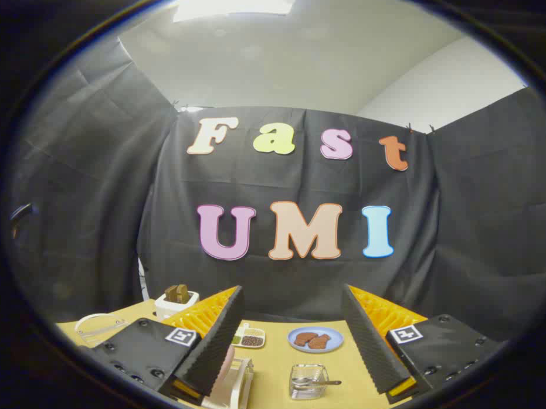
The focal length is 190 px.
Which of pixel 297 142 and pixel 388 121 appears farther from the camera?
pixel 388 121

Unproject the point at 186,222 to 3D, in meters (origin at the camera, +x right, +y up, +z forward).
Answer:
(-0.449, -0.100, 0.923)

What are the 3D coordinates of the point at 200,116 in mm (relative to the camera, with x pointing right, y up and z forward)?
(-512, 686, 1119)

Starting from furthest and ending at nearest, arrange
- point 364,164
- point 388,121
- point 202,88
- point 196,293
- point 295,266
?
point 202,88, point 388,121, point 364,164, point 295,266, point 196,293

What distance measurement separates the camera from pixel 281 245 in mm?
873

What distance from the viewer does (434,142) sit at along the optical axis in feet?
3.00

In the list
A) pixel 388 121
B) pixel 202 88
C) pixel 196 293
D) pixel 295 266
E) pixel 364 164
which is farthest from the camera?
pixel 202 88

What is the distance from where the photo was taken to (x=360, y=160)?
982 millimetres

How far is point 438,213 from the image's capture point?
0.84 meters

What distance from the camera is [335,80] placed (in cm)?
185.6

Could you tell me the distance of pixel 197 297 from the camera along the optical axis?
0.59 m

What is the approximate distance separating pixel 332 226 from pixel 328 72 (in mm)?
2213

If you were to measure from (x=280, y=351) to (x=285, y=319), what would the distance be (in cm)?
33.2

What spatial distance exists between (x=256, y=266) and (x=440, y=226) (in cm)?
107.6

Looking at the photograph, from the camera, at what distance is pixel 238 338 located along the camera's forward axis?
0.52 metres

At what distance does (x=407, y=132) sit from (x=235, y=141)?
118.4 centimetres

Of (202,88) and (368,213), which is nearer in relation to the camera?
(368,213)

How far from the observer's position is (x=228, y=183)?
97.2cm

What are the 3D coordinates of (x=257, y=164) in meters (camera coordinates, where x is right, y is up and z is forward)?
(-0.086, 0.243, 0.992)

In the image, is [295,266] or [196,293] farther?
[295,266]

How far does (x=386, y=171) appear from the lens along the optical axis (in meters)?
0.95

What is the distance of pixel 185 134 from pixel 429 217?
1621 mm

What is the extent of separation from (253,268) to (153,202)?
2.294 feet
